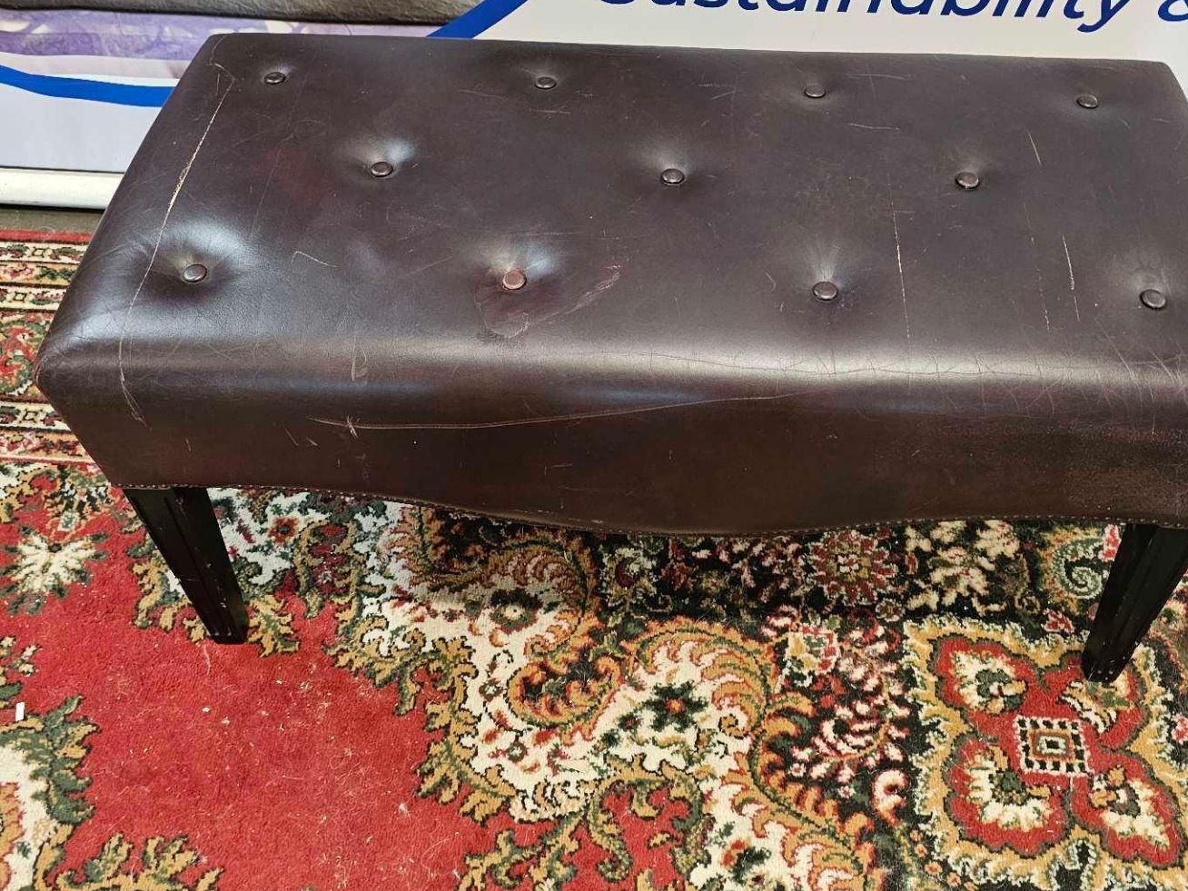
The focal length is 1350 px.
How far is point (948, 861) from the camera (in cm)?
130.8
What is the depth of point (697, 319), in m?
1.15
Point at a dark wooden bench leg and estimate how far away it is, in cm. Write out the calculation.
Location: (196, 555)
Opposite edges: (159, 489), (241, 640)
Size in the image = √((241 − 159)² + (640 − 489)²) = 172 px
Physical size ≈ 17.0 cm
Depth = focal length × physical size ÷ size in the image = 1350 × 17.0 ÷ 172 = 133.4 cm
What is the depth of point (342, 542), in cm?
154.0
